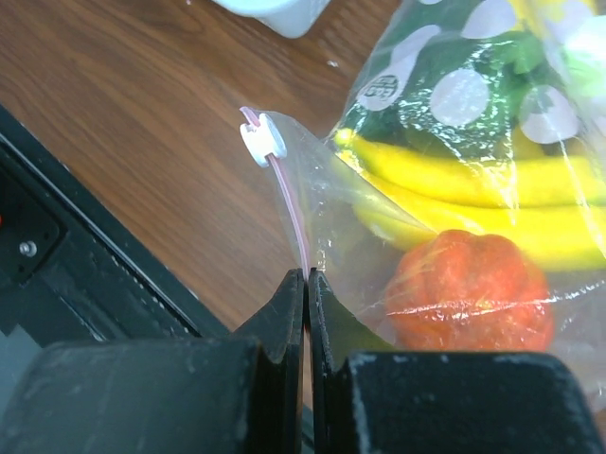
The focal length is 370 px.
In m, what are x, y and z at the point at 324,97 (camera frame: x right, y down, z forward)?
(0.011, -0.112, 0.309)

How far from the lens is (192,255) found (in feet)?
1.061

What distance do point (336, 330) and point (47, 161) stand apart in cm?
39.0

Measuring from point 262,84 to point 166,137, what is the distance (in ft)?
0.326

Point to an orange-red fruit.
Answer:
[464,298]

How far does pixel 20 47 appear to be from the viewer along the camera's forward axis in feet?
1.215

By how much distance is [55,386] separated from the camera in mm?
31

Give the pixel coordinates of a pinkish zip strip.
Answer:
(289, 203)

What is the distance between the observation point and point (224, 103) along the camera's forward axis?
12.80 inches

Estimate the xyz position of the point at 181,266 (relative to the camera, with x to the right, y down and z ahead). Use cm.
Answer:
(-11.3, 2.9, 32.5)

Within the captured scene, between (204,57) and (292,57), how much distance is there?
8.1cm

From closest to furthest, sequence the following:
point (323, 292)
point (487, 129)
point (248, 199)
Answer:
point (323, 292) → point (487, 129) → point (248, 199)

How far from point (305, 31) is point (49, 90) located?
258 millimetres

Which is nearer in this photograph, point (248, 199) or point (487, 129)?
point (487, 129)

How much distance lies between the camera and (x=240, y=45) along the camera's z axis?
0.325m

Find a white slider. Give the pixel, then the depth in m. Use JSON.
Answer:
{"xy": [260, 140], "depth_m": 0.126}

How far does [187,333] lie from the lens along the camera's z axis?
0.321 metres

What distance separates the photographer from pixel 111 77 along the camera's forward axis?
13.72 inches

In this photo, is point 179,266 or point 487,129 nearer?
point 487,129

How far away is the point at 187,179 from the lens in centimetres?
32.8
